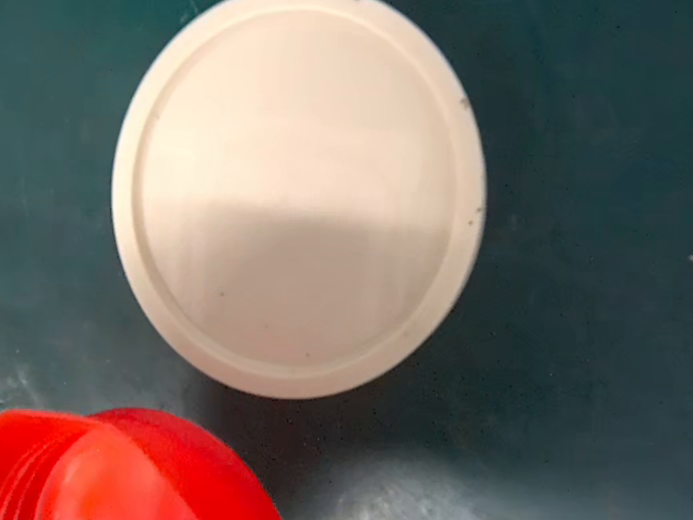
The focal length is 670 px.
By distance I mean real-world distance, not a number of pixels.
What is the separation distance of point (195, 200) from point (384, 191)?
0.042 meters

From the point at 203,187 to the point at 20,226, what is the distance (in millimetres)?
63

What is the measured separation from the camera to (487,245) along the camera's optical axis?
15.7 cm

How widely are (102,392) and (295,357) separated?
0.195ft

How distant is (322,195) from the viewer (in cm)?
14.7

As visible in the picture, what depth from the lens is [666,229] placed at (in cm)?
15.1

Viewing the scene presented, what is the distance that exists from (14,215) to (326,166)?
9.3 cm

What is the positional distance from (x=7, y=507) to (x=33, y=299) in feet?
0.239

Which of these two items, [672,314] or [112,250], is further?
[112,250]

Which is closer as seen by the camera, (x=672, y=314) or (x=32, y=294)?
(x=672, y=314)

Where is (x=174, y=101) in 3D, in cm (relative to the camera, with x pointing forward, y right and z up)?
(15.1, -3.9, 3.3)

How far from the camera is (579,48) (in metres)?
0.154

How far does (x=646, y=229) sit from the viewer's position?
0.152 meters

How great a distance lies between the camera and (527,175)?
0.156 meters

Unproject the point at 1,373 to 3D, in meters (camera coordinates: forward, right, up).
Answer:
(0.178, -0.098, -0.030)

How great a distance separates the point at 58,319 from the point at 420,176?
103 mm

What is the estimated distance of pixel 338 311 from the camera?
14.9cm

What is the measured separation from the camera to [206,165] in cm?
15.1

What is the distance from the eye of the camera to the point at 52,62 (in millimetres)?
175

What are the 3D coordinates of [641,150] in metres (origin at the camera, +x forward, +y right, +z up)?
(0.152, 0.059, 0.020)
